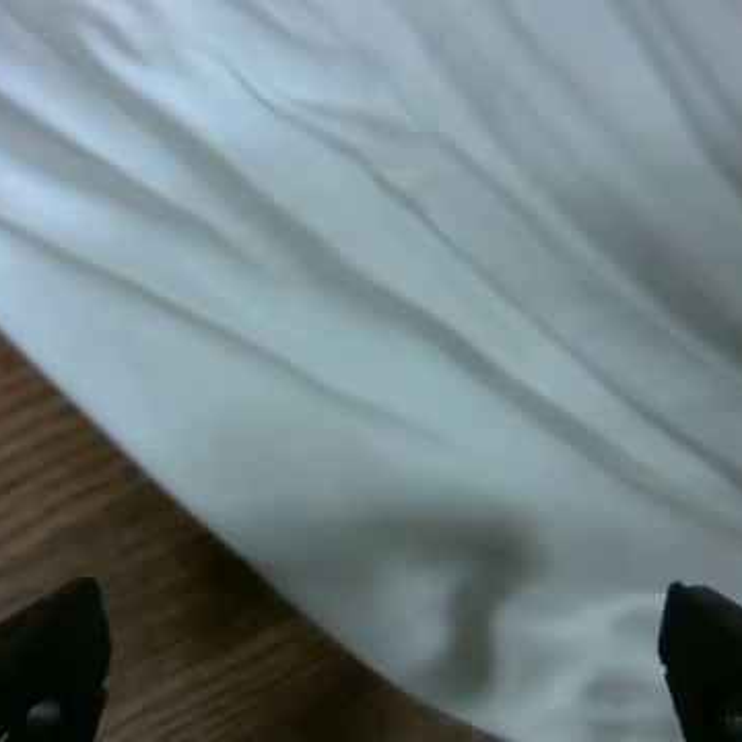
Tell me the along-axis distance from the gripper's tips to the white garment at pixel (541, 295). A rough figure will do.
2in
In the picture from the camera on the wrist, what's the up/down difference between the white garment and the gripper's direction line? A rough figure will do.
1in up
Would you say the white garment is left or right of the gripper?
right
